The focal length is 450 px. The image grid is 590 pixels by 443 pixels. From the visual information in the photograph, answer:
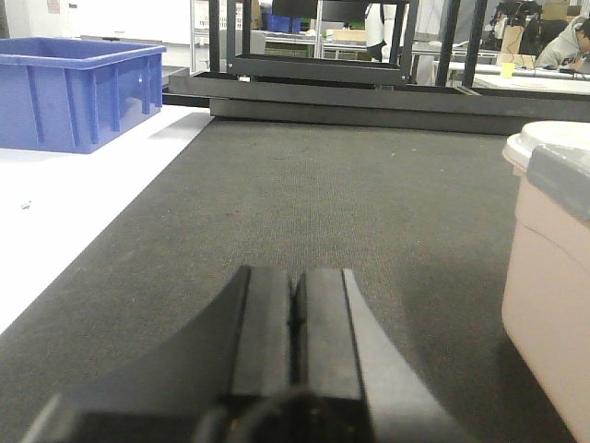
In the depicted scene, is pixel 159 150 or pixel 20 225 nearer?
pixel 20 225

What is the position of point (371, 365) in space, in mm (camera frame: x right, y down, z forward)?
(15, 28, 77)

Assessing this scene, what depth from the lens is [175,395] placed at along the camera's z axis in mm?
63

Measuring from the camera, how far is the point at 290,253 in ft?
1.457

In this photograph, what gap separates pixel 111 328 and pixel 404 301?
0.229 metres

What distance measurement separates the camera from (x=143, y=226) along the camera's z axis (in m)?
0.501

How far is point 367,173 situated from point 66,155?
0.505 m

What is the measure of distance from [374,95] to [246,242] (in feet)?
2.002

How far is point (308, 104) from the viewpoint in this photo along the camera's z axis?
3.288 feet

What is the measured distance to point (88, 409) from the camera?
57 millimetres

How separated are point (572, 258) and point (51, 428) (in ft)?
0.884

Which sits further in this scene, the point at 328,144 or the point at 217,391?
the point at 328,144

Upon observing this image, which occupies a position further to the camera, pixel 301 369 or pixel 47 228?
pixel 47 228

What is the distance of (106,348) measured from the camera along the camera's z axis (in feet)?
1.008

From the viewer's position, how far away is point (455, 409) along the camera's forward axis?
0.896 ft

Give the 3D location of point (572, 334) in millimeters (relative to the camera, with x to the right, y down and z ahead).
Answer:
(156, 72, 247)

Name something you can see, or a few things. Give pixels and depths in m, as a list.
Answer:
- white bin (553,305): 0.267 m
- blue plastic bin (75,88): 0.751 m
- dark mat (313,194): 0.610 m

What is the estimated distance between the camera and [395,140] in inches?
36.42
